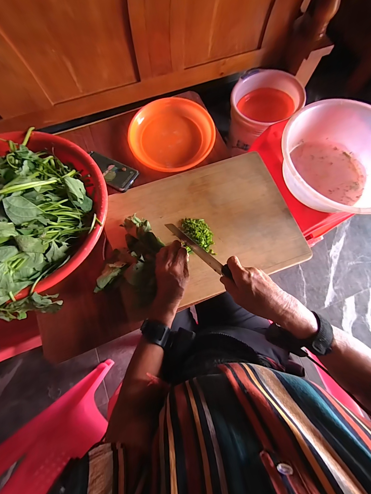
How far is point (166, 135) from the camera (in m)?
0.52
